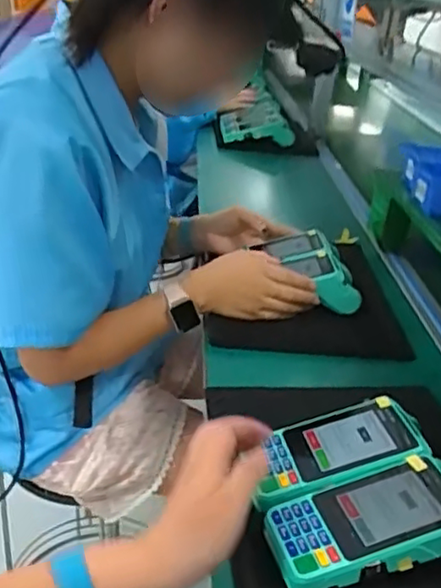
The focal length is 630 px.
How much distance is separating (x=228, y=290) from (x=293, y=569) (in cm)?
41.4

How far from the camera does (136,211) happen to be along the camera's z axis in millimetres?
760

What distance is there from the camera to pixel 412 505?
45.6 centimetres

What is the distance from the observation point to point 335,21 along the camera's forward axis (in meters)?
1.568

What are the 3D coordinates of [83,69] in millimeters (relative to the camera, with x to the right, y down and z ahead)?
(-145, -232, 697)

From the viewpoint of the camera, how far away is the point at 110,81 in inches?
28.58

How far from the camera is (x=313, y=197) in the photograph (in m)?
1.628

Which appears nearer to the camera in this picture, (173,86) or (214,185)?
(173,86)

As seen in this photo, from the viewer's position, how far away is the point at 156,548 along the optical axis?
402 mm

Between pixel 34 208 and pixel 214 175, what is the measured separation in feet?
3.219

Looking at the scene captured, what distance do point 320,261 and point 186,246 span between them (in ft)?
0.742

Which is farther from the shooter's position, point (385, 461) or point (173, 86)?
point (173, 86)

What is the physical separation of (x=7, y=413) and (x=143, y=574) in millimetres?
491

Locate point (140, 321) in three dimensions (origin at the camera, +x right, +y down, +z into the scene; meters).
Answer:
(-0.099, 0.036, 0.782)

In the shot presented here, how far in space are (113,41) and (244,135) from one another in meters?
0.894

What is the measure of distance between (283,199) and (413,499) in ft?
4.064

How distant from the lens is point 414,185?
0.959 m

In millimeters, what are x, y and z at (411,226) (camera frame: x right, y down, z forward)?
(310, -105, 1055)

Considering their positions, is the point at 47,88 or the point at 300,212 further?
the point at 300,212

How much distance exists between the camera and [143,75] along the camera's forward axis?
0.749 meters

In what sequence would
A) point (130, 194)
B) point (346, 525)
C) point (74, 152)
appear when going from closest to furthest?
1. point (346, 525)
2. point (74, 152)
3. point (130, 194)

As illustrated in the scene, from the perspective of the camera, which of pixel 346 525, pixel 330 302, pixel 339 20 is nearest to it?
pixel 346 525

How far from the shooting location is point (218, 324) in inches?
32.38
